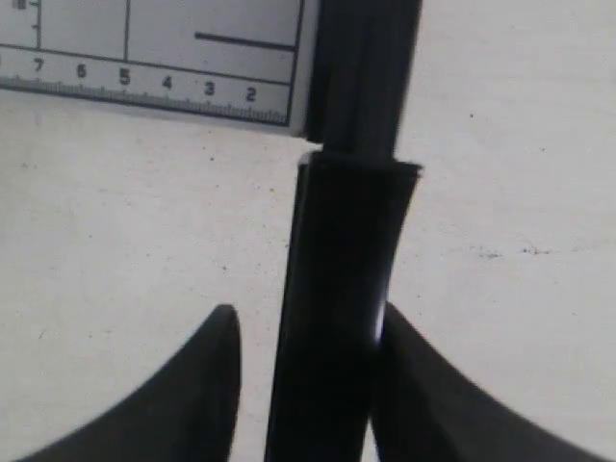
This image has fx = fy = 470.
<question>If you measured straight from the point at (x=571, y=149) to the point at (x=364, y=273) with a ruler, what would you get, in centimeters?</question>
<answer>11.4 cm</answer>
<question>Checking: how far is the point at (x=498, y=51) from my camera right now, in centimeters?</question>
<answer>15.3 cm</answer>
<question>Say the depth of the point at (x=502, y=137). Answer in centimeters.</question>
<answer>15.9 cm</answer>
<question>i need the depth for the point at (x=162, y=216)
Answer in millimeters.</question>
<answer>164 mm</answer>
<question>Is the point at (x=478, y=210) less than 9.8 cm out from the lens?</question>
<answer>nope</answer>
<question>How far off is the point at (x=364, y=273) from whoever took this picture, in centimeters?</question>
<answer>8.3 cm</answer>
